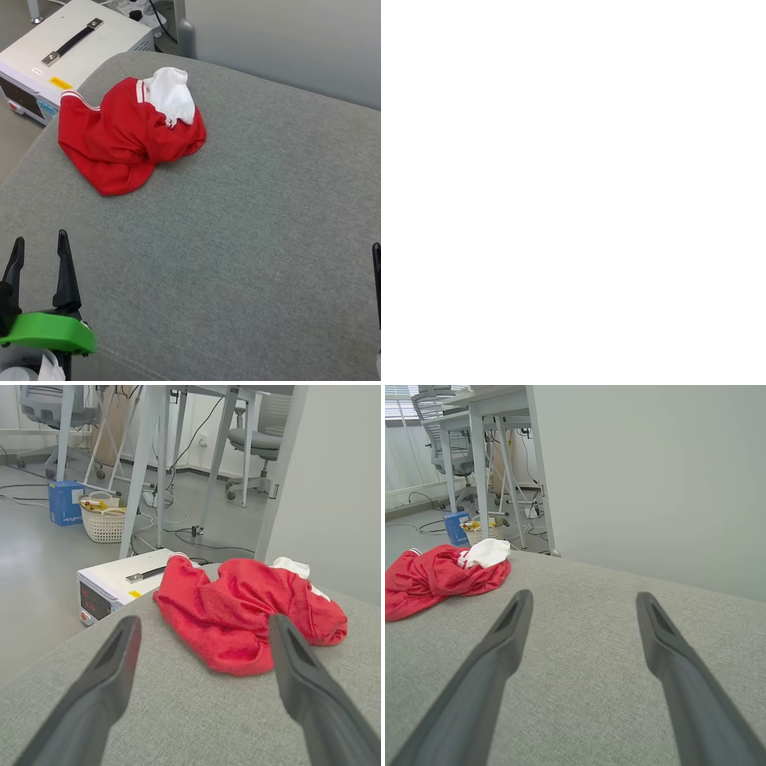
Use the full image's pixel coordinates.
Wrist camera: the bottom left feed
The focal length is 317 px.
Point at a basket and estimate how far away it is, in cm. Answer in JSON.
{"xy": [102, 520], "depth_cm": 139.7}
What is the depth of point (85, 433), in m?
2.765
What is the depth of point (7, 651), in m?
0.821
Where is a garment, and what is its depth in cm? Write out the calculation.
Position in the image: (232, 613)
Edges: (160, 612), (347, 621)
Size in pixels = √((347 − 160)² + (621 − 612)²) = 187 px
Actual size ≈ 19.7 cm
Distance from the camera = focal length × actual size / size in pixels = 317 × 19.7 / 187 = 33.4 cm
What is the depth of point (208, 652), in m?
0.305
